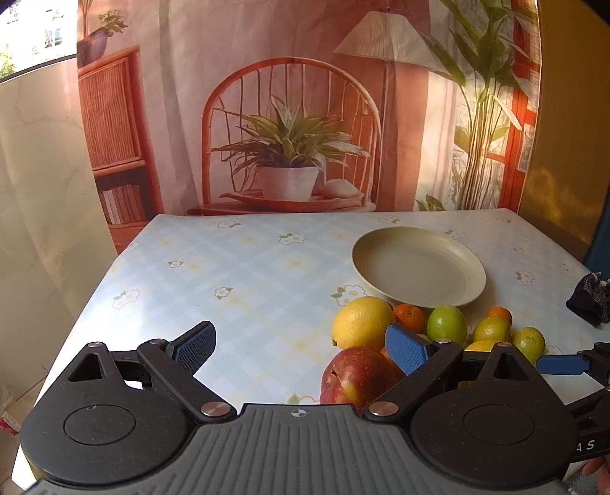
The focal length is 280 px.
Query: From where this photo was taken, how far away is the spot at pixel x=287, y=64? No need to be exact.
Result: 47 cm
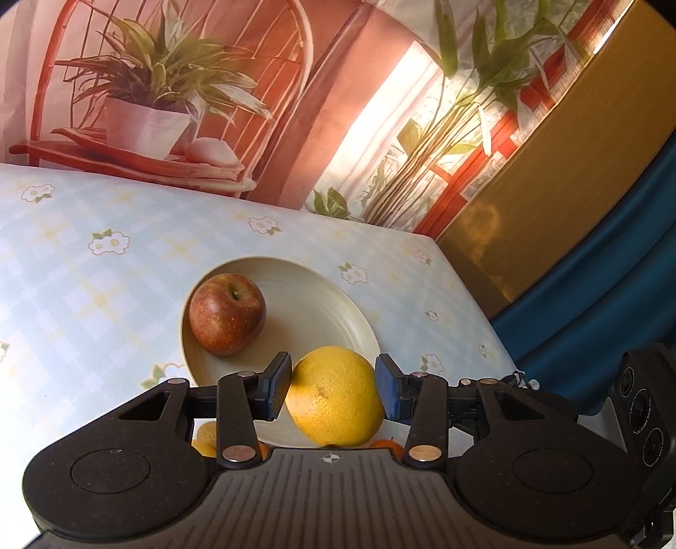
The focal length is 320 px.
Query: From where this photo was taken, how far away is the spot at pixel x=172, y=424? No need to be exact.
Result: 7 cm
